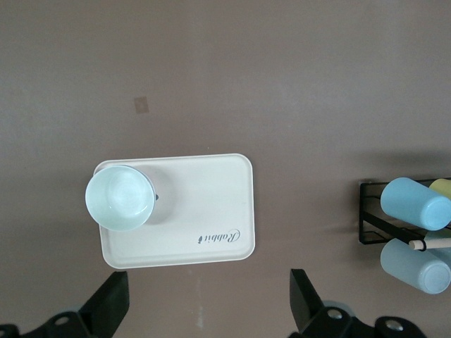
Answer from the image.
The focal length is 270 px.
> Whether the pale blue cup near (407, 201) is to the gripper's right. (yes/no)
yes
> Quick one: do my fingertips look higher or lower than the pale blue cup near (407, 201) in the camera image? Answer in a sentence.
In the camera image, the fingertips appear lower than the pale blue cup near (407, 201).
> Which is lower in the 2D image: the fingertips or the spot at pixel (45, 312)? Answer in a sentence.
The spot at pixel (45, 312) is lower in the 2D image.
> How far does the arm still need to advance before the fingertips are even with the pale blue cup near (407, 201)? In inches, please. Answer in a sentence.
Along the gripper's pointing direction, the pale blue cup near (407, 201) lies ahead of the fingertips by 11.2 inches.
